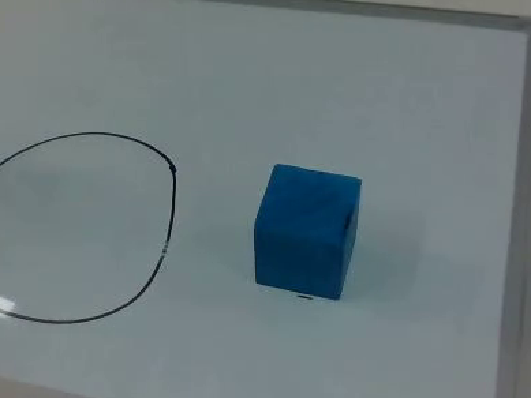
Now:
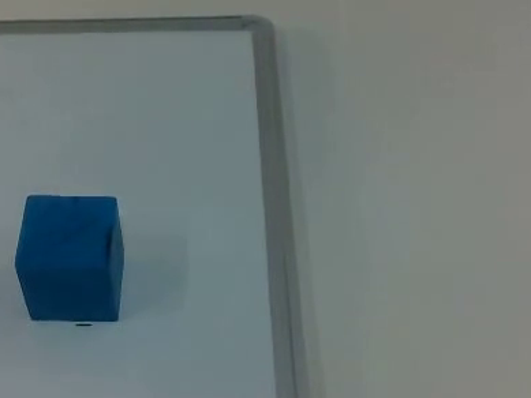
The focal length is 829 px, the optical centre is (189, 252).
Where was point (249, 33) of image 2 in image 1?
[525, 35]
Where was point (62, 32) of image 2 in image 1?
[328, 11]
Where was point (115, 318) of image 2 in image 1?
[336, 297]
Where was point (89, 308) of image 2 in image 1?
[314, 282]
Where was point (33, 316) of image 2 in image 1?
[257, 279]
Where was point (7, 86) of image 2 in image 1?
[267, 57]
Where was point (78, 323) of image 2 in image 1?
[300, 295]
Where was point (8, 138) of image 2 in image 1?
[260, 107]
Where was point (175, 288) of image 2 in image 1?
[402, 280]
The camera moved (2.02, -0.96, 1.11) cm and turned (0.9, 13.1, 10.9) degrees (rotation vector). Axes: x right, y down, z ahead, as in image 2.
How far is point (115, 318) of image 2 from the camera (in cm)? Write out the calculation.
Same point in image 1: (336, 297)
Lens distortion: small
With the camera's turn undone = (336, 297) rotated by (-0.9, -13.1, -10.9) degrees = (153, 299)
Parallax in x = 153 − 115 = 38 px
Pixels from centre = 153 − 189 = -36 px
Depth = (focal length × move right − pixels from centre × move ahead) / parallax = (829 × 2.02 − (-36) × 1.11) / 38 = (1674.58 − (-39.96)) / 38 = 1714.54 / 38 = 45.1 cm
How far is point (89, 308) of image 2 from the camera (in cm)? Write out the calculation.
Same point in image 1: (314, 282)
Lens distortion: small
With the camera's turn undone = (314, 282) rotated by (-0.9, -13.1, -10.9) degrees = (129, 289)
Parallax in x = 129 − 89 = 40 px
Pixels from centre = 129 − 189 = -60 px
Depth = (focal length × move right − pixels from centre × move ahead) / parallax = (829 × 2.02 − (-60) × 1.11) / 40 = (1674.58 − (-66.6)) / 40 = 1741.18 / 40 = 43.5 cm
